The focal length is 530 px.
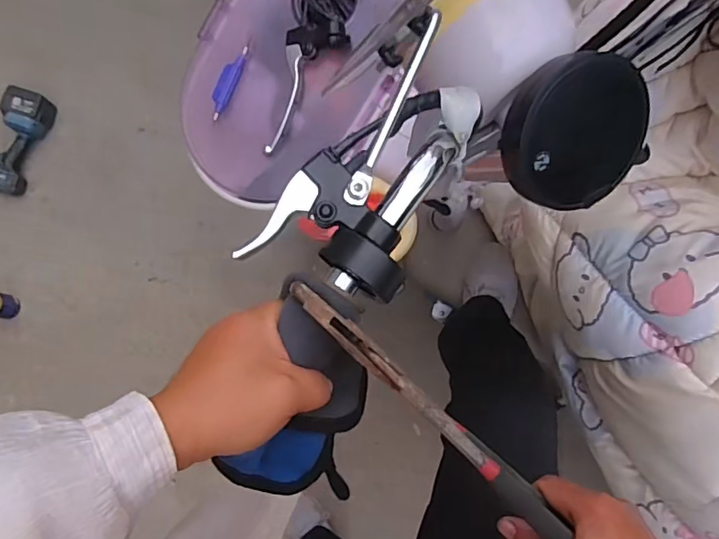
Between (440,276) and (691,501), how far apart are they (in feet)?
1.890

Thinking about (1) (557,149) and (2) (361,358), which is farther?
(1) (557,149)

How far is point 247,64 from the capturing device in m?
0.728

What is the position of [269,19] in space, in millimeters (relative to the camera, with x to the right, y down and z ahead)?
(-125, -331, 744)

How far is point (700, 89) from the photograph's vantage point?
1.999 ft

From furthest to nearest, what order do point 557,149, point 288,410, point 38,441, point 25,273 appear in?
point 25,273, point 557,149, point 288,410, point 38,441

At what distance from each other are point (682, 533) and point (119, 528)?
76.4cm

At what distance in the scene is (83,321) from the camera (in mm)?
1368

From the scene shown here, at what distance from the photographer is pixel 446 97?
371 mm

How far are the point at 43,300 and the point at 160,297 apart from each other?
1.076 feet

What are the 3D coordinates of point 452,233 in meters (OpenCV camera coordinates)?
(0.178, -0.063, 1.069)

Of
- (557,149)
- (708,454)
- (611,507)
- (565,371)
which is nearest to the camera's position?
(611,507)

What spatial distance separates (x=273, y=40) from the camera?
2.431 ft

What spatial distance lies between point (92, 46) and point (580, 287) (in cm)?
153.3

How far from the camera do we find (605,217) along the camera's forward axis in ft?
2.219

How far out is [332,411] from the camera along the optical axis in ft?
1.127

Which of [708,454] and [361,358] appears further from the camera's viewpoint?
[708,454]

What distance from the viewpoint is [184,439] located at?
0.869ft

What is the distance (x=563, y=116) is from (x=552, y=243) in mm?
346

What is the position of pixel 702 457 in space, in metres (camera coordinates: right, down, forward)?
(0.389, 0.219, 0.613)

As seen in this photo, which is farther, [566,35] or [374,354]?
[566,35]

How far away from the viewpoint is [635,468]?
0.745 metres

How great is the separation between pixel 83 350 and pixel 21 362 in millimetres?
169
